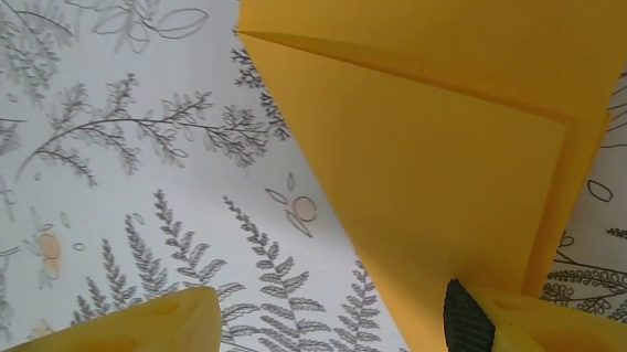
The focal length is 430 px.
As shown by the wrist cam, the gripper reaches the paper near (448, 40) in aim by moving up.
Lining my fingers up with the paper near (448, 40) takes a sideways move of one inch to the right.
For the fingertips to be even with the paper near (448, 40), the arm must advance one inch.
